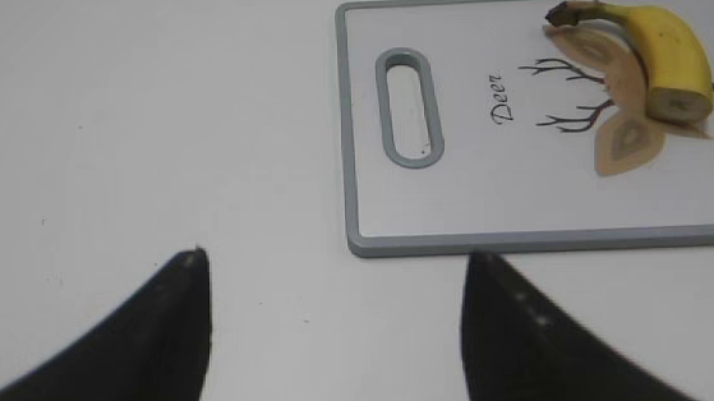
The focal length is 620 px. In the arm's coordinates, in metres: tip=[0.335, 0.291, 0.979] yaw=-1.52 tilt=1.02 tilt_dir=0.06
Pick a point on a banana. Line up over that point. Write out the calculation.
Banana: pixel (662, 60)
Going straight down, the gripper lands: below the picture
Offset right in the picture ≈ 0.215 m
Offset up in the picture ≈ 0.245 m
Picture right, in the arm's axes = (cos(yaw), sin(yaw)) = (cos(-1.52), sin(-1.52)) = (0.051, -0.999)
Picture up, in the arm's axes = (-sin(yaw), cos(yaw)) = (0.999, 0.051)
Move = offset right × picture right + offset up × picture up = 0.215 × (0.051, -0.999) + 0.245 × (0.999, 0.051) = (0.256, -0.202) m
Goal = tip + move = (0.335, 0.291) + (0.256, -0.202) = (0.591, 0.089) m
Distance to move = √(0.256² + (-0.202)²) = 0.326 m
Lined up before the move (within 0.02 m)? 0.326 ≥ 0.02, so no
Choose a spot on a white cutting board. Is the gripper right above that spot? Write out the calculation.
White cutting board: pixel (473, 213)
Going straight down, the gripper lands: below the picture
Offset right in the picture ≈ 0.084 m
Offset up in the picture ≈ 0.148 m
Picture right, in the arm's axes = (cos(yaw), sin(yaw)) = (cos(-1.52), sin(-1.52)) = (0.051, -0.999)
Picture up, in the arm's axes = (-sin(yaw), cos(yaw)) = (0.999, 0.051)
Move = offset right × picture right + offset up × picture up = 0.084 × (0.051, -0.999) + 0.148 × (0.999, 0.051) = (0.152, -0.076) m
Goal = tip + move = (0.335, 0.291) + (0.152, -0.076) = (0.487, 0.215) m
Distance to move = √(0.152² + (-0.076)²) = 0.170 m
Lined up (within 0.02 m)? 0.170 ≥ 0.02, so no
